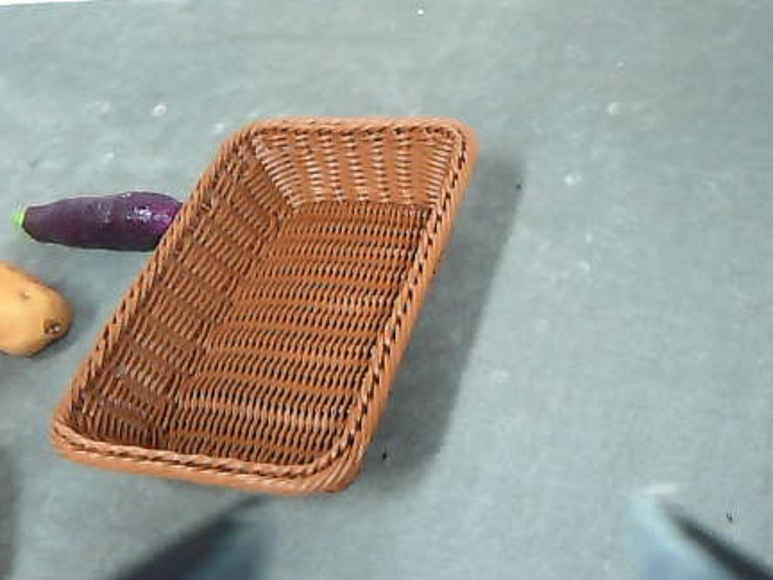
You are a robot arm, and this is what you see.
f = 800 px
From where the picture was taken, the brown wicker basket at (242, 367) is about 517 mm away.
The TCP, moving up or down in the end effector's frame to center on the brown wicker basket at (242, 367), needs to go 121 mm down.
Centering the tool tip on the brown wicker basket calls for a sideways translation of 144 mm to the left.
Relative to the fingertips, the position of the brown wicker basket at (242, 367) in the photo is higher.
